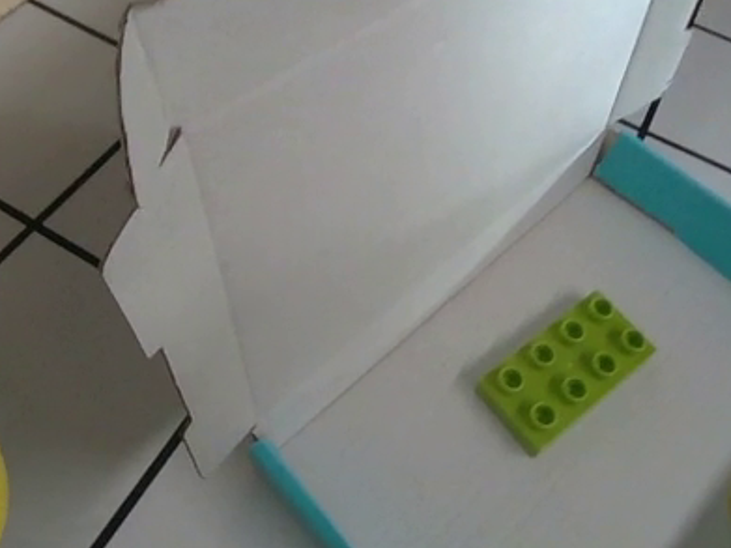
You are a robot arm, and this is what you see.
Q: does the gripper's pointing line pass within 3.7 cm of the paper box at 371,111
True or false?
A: True.
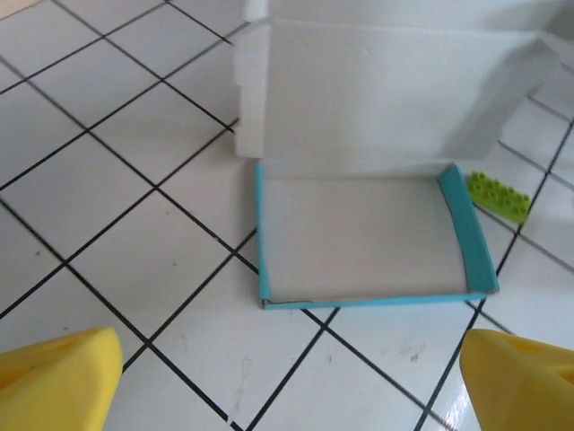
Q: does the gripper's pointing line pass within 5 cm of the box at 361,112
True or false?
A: False.
